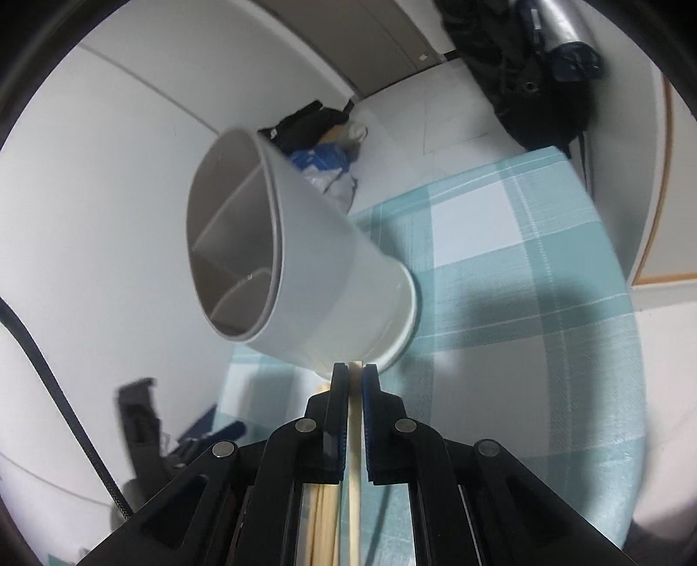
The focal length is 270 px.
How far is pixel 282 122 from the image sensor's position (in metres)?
1.10

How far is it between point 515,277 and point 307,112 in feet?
4.88

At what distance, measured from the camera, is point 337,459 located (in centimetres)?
6.9

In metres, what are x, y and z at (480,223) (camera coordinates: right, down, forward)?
(0.100, -0.063, 0.193)

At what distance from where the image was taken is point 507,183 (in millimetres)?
190

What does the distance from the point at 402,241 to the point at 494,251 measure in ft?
0.29

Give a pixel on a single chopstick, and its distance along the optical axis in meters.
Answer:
[354,457], 0.106 meters

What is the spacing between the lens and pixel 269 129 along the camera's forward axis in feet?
4.04

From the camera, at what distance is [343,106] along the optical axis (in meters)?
1.91

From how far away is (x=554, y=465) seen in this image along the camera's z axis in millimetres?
92

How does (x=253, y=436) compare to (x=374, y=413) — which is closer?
(x=374, y=413)

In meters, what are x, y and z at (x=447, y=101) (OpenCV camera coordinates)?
(0.508, -1.113, 1.122)

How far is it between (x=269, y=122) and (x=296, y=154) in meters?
0.51

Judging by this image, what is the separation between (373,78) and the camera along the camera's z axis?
177.8 cm

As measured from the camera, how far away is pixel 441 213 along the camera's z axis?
224 millimetres

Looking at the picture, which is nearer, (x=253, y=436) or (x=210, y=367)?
(x=253, y=436)

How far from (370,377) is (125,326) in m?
1.03

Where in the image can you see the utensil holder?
[314,279]
